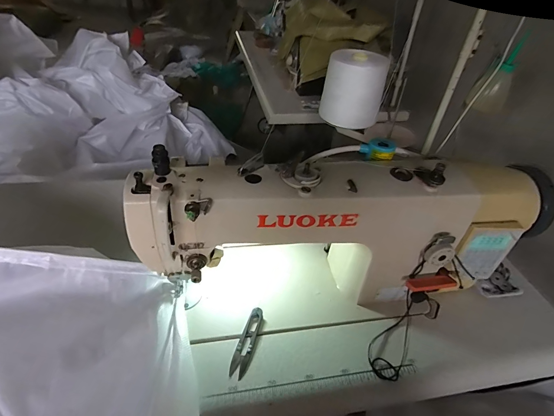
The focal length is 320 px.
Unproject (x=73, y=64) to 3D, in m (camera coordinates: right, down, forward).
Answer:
(-0.684, -0.484, 1.094)

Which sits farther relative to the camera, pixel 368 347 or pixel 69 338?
pixel 368 347

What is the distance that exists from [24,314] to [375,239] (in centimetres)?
46.5

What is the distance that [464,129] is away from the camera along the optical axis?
981 mm

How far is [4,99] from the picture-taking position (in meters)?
0.858

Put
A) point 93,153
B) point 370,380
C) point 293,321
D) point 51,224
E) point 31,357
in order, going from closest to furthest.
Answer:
point 31,357, point 370,380, point 293,321, point 51,224, point 93,153

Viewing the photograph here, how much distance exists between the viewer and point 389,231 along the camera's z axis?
443mm

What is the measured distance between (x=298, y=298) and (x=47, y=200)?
580 millimetres

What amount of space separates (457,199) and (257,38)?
1719 millimetres

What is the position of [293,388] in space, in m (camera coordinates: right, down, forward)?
(0.022, 0.235, 0.423)

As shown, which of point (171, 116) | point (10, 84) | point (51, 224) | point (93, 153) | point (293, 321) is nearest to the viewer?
point (293, 321)

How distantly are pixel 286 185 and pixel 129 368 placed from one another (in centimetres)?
30.1

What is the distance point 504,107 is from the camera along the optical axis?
0.895 meters

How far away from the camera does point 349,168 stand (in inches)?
16.77

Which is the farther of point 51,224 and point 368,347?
point 51,224

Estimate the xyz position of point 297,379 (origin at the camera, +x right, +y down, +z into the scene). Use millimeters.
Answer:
(28, 228, 431)

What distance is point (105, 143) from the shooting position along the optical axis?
1.094 m

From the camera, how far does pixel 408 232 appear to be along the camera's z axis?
454mm

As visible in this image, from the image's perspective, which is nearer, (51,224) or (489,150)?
(51,224)

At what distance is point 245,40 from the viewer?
203.4 centimetres

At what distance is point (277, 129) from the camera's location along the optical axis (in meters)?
2.487

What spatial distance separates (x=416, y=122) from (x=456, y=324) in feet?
2.902

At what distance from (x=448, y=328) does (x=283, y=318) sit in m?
0.263
